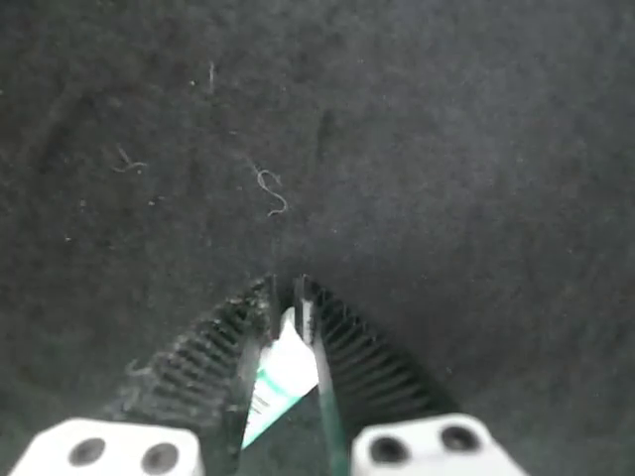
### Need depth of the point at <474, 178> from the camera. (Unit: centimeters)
12.3

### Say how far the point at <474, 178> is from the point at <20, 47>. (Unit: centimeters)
12.5

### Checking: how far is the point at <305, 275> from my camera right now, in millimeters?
132

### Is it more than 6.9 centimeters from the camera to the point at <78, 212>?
yes

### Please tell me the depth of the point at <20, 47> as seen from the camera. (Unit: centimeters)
11.7

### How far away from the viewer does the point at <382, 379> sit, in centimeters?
9.6

